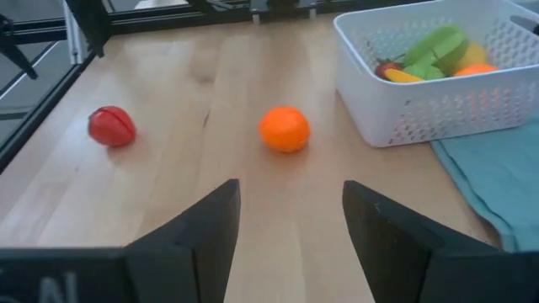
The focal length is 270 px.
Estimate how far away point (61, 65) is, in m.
0.476
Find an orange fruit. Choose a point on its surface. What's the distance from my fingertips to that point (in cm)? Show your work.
Where the fingertips would meet: pixel (295, 196), depth ≈ 10.9 cm
Orange fruit: pixel (283, 126), depth ≈ 27.4 cm
Ahead = object depth - fingertip depth = 27.4 - 10.9 = 16.5 cm
Right of the fingertips ≈ 0.4 cm
Down from the fingertips ≈ -4.1 cm
Distance = sqrt(ahead^2 + right^2 + down^2) = sqrt(16.5^2 + 0.4^2 + (-4.1)^2) = 17.0 cm
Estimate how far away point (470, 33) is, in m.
0.336
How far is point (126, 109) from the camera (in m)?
0.371
